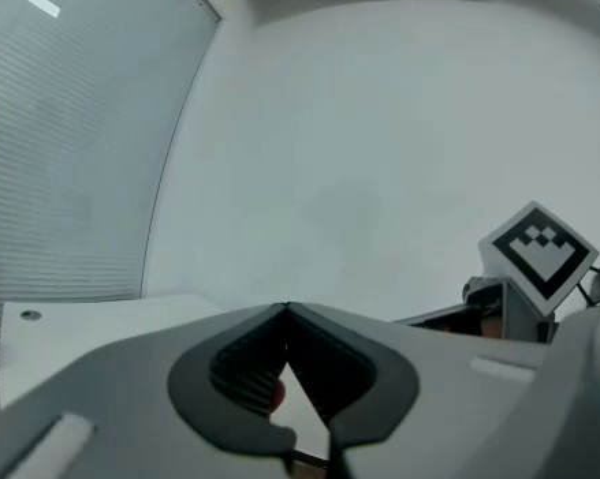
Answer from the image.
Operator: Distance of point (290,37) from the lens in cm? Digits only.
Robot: 88.5
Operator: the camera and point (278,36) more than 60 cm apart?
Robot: yes
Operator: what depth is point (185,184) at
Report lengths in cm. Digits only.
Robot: 94.8
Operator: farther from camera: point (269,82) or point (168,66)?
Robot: point (269,82)
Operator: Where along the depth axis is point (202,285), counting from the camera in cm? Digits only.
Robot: 97.1
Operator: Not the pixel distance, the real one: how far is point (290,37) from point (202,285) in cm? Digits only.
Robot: 151.7
